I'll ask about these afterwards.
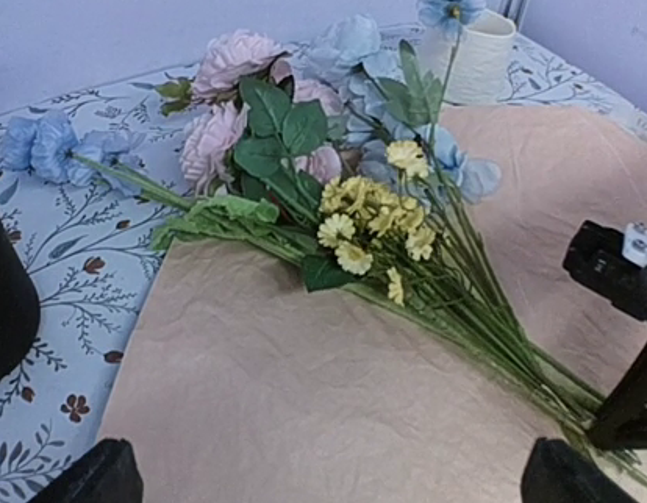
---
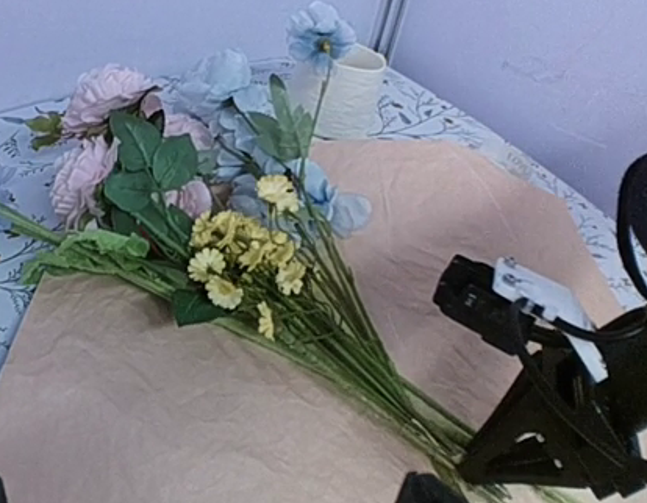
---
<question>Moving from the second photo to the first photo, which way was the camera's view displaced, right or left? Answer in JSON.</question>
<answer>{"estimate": "left"}</answer>
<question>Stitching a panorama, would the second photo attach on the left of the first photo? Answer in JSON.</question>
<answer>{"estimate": "no"}</answer>
